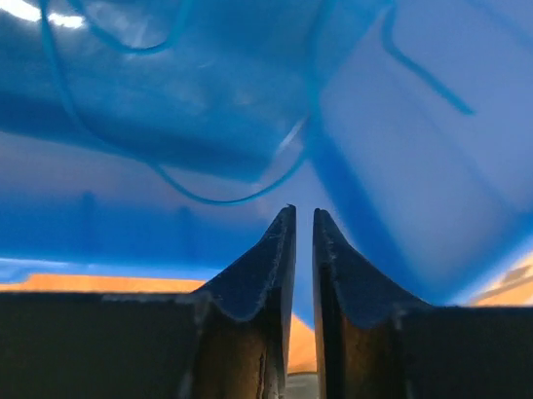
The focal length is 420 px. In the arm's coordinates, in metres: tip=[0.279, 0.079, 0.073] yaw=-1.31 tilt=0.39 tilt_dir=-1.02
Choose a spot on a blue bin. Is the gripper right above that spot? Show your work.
Blue bin: at (440, 78)
Where the gripper would land: (250, 112)
Offset right in the image ≈ 0.061 m
Offset up in the image ≈ 0.032 m
Image right, in the arm's axes = (cos(yaw), sin(yaw)) = (cos(-1.31), sin(-1.31)) = (0.258, -0.966)
Image up, in the arm's axes = (-sin(yaw), cos(yaw)) = (0.966, 0.258)
Move = offset right × image right + offset up × image up = 0.061 × (0.258, -0.966) + 0.032 × (0.966, 0.258) = (0.047, -0.051) m
Goal = tip + move = (0.279, 0.079) + (0.047, -0.051) = (0.326, 0.028) m
Length of the move = √(0.047² + (-0.051)²) = 0.069 m
Lined up (within 0.02 m)? 0.069 ≥ 0.02, so no
